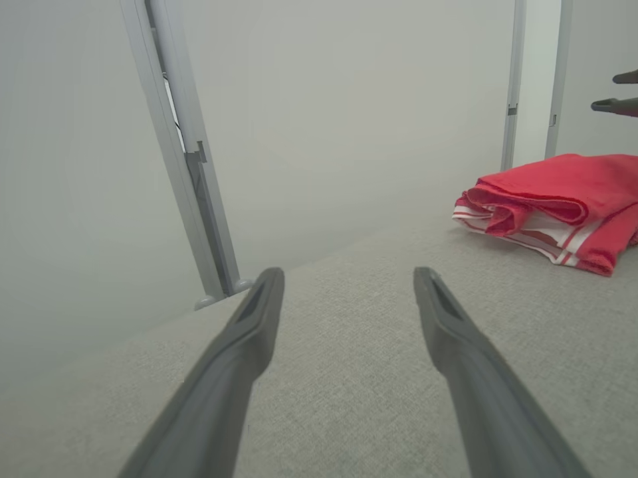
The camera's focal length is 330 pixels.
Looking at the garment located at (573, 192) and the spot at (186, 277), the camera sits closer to the garment located at (573, 192).
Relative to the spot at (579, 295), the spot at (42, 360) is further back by 0.243 m.
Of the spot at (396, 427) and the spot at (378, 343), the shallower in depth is the spot at (396, 427).
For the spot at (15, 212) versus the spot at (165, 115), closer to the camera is the spot at (15, 212).
